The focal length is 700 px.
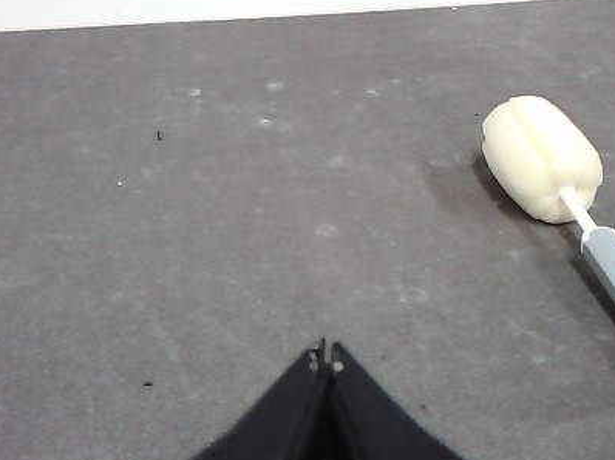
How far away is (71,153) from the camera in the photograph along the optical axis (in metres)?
0.478

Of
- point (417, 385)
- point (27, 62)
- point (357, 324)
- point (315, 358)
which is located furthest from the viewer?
point (27, 62)

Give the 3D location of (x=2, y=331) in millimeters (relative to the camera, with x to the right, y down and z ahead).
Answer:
(-138, 46, 324)

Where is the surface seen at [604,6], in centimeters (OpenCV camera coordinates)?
(32.5, -24.4, 76.1)

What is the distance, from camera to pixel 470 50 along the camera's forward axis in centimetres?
65.2

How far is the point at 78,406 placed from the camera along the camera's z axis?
0.284 m

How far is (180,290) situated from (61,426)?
0.303 ft

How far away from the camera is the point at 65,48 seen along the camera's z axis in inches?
25.96

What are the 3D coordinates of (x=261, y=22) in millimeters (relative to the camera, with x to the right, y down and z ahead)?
(-47, -215, 725)

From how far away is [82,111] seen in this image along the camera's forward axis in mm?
537

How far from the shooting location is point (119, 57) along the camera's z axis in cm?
63.8

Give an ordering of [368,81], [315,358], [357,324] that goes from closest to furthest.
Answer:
[315,358] → [357,324] → [368,81]

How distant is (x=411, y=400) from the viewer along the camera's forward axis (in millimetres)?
284

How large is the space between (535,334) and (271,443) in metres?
0.250

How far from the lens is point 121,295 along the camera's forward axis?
345mm

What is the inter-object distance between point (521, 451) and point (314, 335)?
0.335ft

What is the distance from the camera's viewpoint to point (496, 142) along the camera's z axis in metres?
0.405

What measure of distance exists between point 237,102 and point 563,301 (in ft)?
1.022

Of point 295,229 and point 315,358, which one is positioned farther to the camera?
point 295,229

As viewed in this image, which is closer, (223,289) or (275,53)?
(223,289)

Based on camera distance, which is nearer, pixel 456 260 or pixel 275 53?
pixel 456 260

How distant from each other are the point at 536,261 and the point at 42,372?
0.803ft

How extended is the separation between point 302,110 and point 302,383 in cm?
44.2
